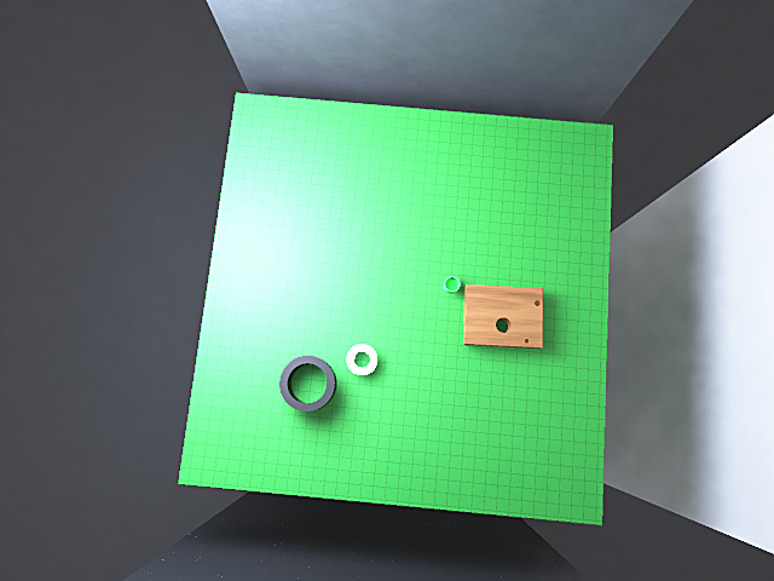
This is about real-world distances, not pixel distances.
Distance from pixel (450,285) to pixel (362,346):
0.22 m
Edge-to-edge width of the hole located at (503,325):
0.03 m
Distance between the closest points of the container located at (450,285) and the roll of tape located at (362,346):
0.19 m
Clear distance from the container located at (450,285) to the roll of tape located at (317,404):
0.28 m
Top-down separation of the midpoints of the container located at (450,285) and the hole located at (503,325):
0.13 m
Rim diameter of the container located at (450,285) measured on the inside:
0.03 m
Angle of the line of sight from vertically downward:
10°
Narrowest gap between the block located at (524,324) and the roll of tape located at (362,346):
0.17 m
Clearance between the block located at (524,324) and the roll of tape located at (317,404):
0.26 m
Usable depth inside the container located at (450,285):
0.02 m
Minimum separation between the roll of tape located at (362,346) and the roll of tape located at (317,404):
0.03 m
